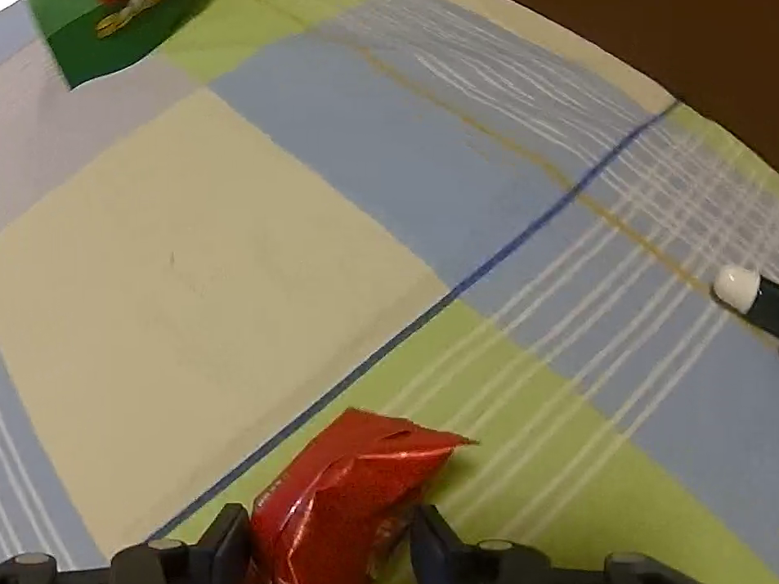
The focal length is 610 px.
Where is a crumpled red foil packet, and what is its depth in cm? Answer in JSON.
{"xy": [336, 528], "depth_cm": 13.3}
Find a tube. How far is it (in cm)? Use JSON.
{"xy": [763, 295], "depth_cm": 17.1}
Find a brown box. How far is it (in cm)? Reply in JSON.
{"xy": [712, 38], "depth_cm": 19.9}
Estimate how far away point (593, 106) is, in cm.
23.9
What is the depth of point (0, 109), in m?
0.303
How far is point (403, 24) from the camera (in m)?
0.284
